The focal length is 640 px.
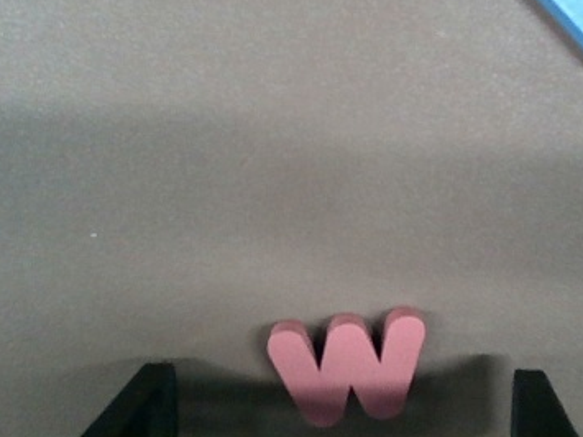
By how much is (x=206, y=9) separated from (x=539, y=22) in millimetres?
76

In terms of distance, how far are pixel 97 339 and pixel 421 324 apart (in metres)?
0.075

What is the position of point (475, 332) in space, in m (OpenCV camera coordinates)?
(0.045, 0.028, 0.153)

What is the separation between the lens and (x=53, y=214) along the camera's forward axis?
15.3 centimetres

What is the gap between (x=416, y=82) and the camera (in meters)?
0.143

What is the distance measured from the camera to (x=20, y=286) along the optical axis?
0.513 feet

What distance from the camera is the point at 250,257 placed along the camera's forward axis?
0.153m

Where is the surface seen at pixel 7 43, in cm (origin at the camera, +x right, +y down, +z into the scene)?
(-6.2, -3.9, 14.6)

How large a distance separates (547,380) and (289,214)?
70 millimetres

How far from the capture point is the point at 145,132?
0.148 metres

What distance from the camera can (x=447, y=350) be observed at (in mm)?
155

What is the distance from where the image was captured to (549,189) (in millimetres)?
146

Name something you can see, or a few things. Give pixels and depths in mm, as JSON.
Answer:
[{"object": "tabletop", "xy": [184, 10], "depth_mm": 143}]

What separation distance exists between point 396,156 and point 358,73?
2.1 cm

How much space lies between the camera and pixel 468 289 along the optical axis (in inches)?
5.96
